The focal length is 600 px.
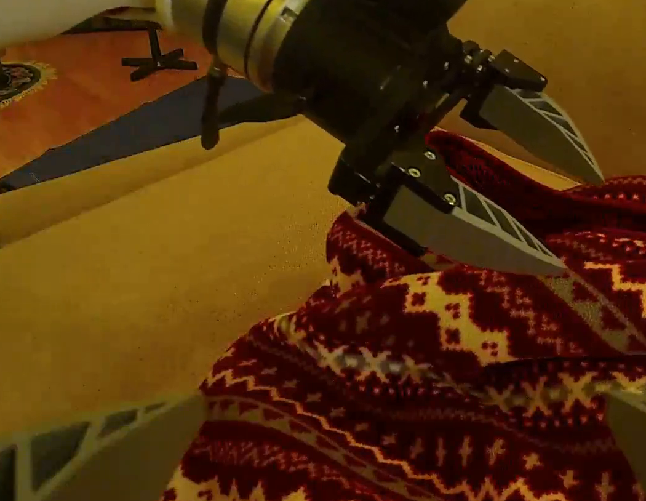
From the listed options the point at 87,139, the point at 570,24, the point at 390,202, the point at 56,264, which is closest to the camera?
the point at 390,202

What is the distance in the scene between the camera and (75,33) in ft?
13.976

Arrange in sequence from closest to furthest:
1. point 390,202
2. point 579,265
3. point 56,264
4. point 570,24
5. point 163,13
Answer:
point 390,202 → point 579,265 → point 163,13 → point 56,264 → point 570,24

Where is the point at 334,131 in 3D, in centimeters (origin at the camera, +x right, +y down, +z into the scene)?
(0.4, -5.8, 29.2)

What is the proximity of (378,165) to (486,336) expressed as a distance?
9.5 cm

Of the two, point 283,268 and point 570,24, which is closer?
point 283,268

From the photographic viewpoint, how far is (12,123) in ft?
9.403

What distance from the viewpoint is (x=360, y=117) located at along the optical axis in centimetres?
27.5

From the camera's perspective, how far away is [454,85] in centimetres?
29.9

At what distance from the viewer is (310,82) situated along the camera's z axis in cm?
28.2

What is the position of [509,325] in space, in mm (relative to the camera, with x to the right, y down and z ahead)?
(85, 35, 270)

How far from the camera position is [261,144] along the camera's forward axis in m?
0.808

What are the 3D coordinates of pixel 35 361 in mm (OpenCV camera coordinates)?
(-233, 90, 491)

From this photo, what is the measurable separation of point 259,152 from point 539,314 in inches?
22.20

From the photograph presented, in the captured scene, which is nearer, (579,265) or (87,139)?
(579,265)

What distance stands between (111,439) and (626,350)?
23.4 centimetres

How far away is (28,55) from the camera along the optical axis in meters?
3.885

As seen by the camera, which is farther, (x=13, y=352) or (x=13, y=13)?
(x=13, y=352)

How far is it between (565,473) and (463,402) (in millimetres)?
57

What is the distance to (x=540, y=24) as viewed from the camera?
73.3cm

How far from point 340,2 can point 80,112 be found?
9.681 ft

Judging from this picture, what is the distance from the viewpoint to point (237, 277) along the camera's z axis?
0.549 m

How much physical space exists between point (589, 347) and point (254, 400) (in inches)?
6.92
